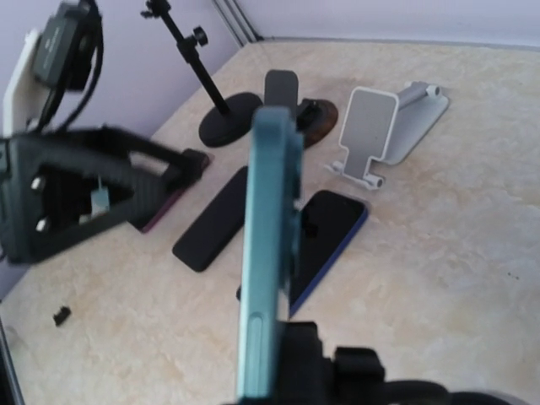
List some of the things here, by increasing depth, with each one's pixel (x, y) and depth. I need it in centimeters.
- white phone stand: [384, 127]; 41.5 cm
- black smartphone: [330, 220]; 42.1 cm
- black smartphone: [222, 219]; 50.8 cm
- brown round phone stand: [315, 118]; 54.5 cm
- small black plastic part: [64, 312]; 55.5 cm
- black tripod stand: [229, 120]; 64.1 cm

